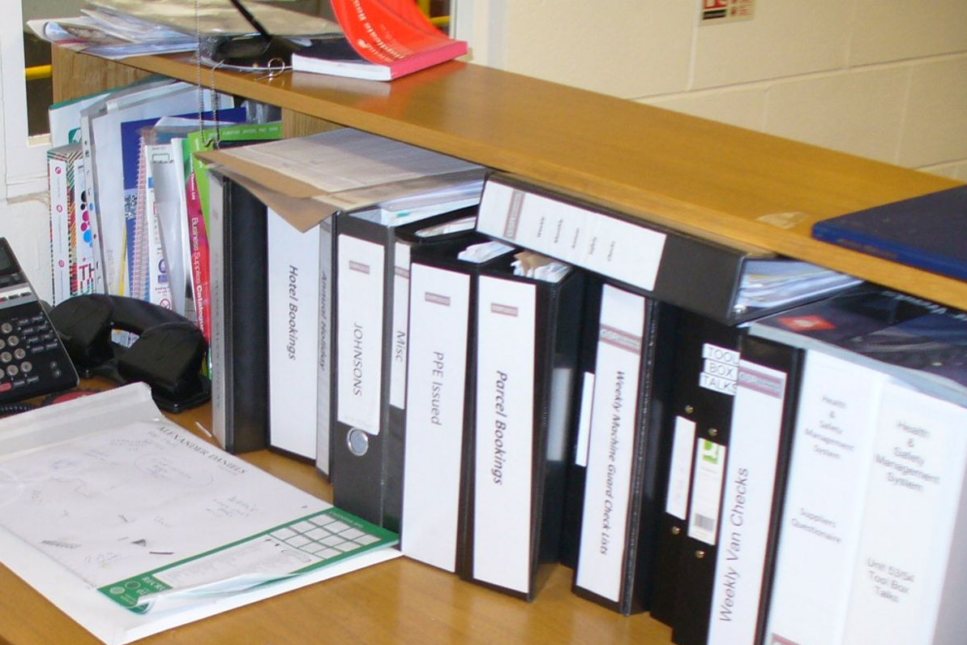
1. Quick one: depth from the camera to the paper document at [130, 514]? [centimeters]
218.9 cm.
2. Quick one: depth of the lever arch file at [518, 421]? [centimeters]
199.8 cm.
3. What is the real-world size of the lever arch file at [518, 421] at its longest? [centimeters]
Best guess, 30.2 cm.
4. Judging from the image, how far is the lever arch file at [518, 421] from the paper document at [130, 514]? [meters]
~0.413 m
